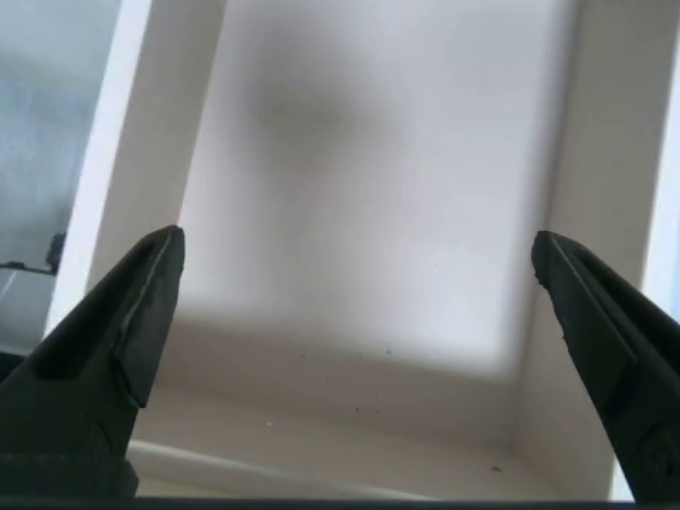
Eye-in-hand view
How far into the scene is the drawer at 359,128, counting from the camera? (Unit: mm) 426 millimetres
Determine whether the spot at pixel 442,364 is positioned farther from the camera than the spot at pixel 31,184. No
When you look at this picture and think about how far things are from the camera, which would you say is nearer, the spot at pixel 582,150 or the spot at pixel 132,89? The spot at pixel 132,89
